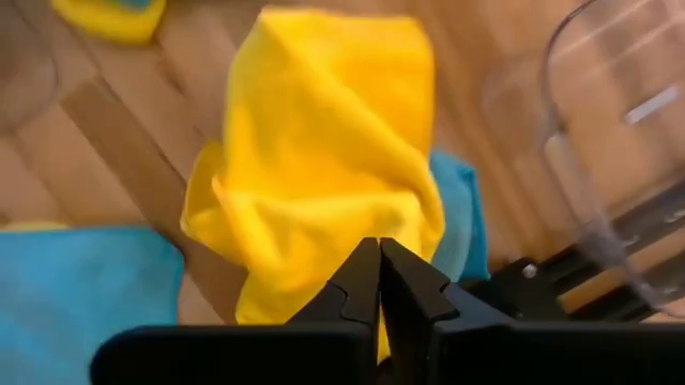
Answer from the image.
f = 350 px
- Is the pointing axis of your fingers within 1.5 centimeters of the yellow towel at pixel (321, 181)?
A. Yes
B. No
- B
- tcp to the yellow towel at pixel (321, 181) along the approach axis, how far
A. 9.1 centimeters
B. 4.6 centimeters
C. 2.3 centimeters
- A
